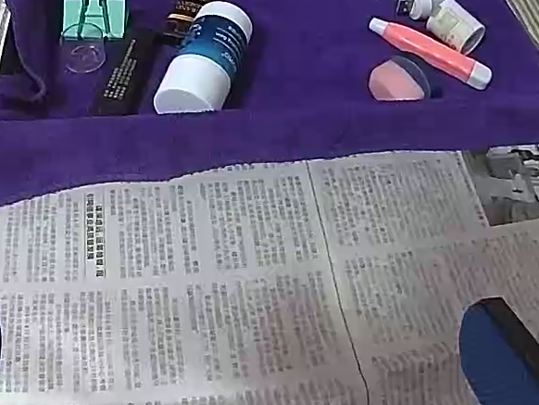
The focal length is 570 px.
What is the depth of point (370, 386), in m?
0.239
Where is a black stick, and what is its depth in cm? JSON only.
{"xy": [126, 73], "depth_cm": 32.8}
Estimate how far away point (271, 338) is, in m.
0.253
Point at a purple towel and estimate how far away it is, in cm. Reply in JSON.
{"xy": [294, 136], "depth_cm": 29.9}
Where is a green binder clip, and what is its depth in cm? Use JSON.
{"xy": [93, 16], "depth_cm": 35.3}
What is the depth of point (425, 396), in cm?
23.7
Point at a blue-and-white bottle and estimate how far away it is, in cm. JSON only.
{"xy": [204, 56], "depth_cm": 30.7}
